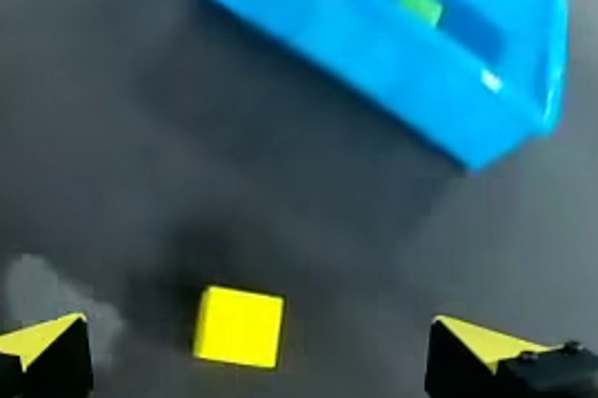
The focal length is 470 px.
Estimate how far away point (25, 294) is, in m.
0.192
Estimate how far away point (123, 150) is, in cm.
23.5
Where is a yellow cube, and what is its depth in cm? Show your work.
Pixel: (238, 321)
Edge pixels: (199, 321), (279, 333)
Size in the image = sqrt((279 - 199)**2 + (333 - 321)**2) = 81 px
Physical size ~ 3.3 cm
Distance from the camera = focal length * physical size / size in the image = 470 * 3.3 / 81 = 19.1 cm
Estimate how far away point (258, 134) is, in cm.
25.8
